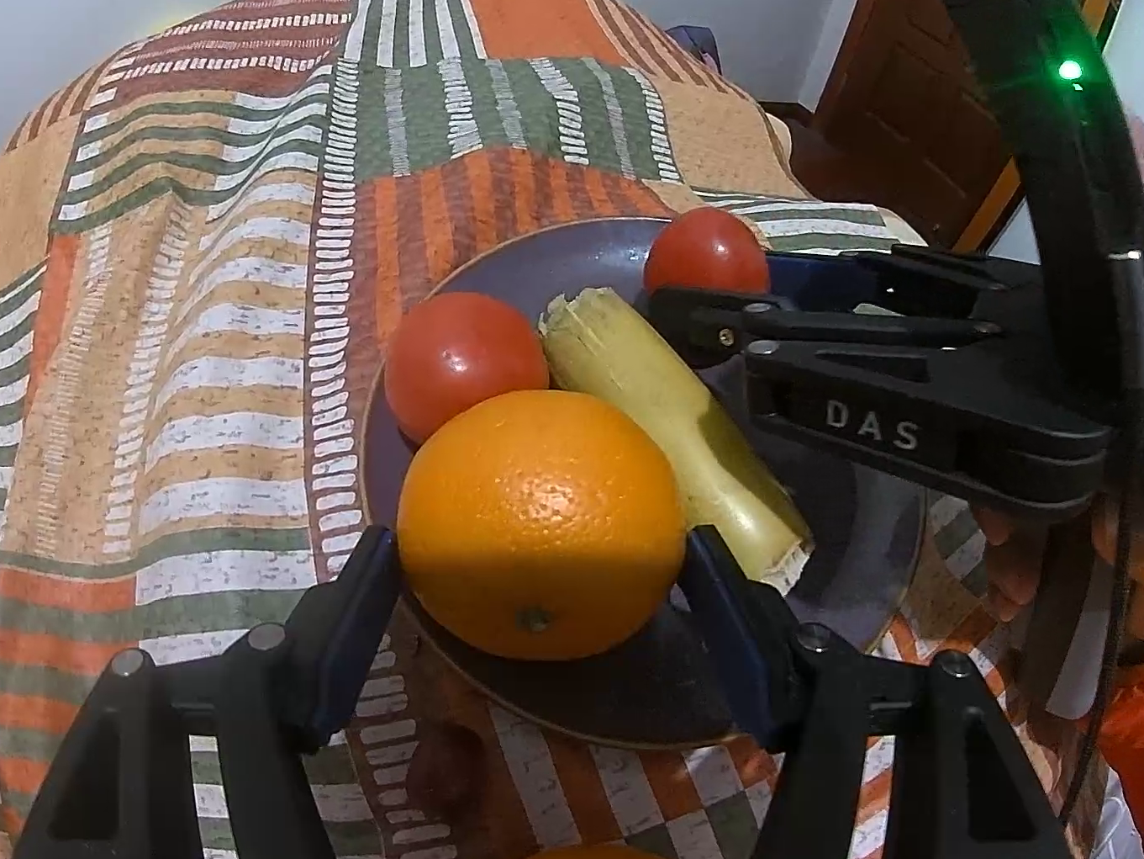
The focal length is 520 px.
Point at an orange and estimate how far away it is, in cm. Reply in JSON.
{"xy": [540, 513], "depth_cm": 9.6}
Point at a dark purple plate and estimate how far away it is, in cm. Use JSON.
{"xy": [651, 691], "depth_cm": 12.3}
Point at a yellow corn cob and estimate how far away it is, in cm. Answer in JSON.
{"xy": [600, 347], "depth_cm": 15.1}
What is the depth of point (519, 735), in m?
0.124
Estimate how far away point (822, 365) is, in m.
0.091
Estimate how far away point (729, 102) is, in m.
0.352
